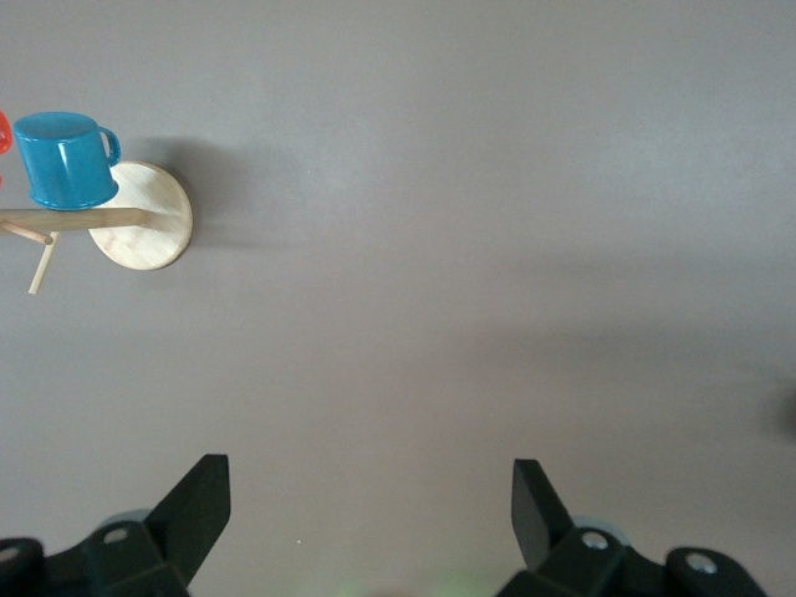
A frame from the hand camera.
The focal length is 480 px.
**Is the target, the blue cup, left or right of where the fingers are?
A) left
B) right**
A) left

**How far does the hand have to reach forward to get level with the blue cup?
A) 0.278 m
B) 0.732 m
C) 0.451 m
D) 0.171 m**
A) 0.278 m

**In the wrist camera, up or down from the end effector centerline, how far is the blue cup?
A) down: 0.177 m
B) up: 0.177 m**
B) up: 0.177 m

